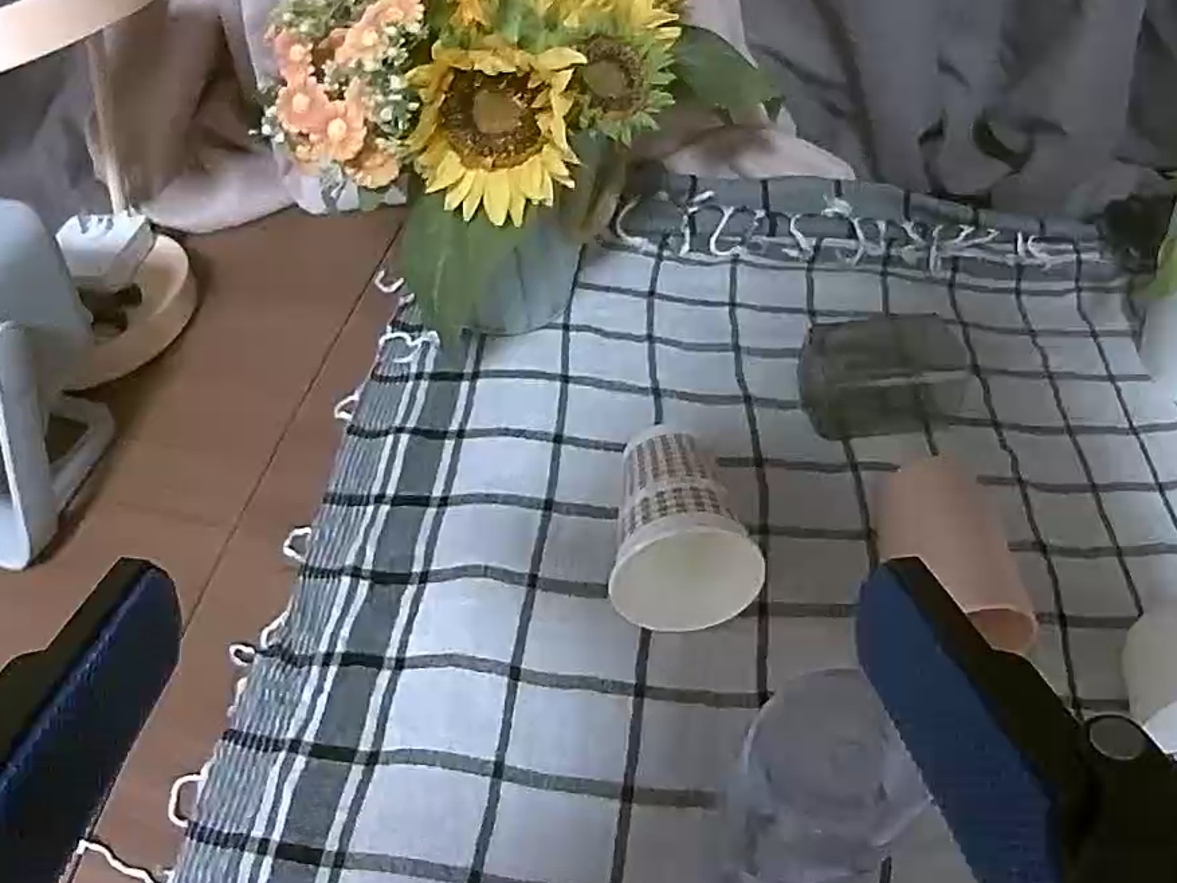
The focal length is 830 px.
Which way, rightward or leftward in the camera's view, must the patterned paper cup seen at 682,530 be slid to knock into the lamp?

Leftward

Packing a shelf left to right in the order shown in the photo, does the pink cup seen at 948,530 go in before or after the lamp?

After

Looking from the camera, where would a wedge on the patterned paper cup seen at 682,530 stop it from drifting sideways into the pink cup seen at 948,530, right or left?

Right

